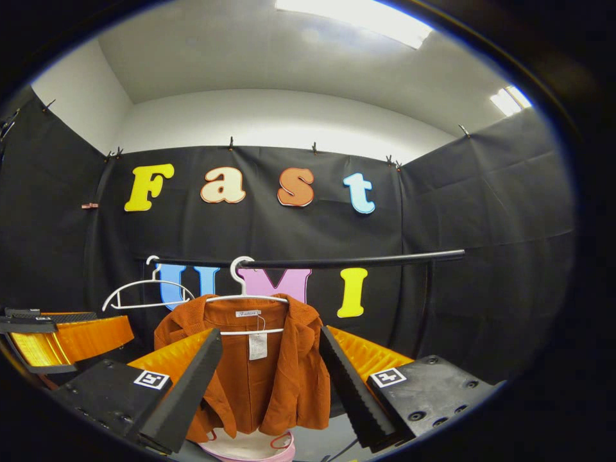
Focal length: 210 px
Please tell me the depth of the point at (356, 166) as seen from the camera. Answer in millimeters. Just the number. 1191
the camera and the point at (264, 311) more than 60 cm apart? no
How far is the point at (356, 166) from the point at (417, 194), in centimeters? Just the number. 43.8
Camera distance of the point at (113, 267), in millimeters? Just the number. 647
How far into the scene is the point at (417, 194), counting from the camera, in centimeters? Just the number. 115.3
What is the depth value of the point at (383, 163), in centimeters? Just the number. 128.2
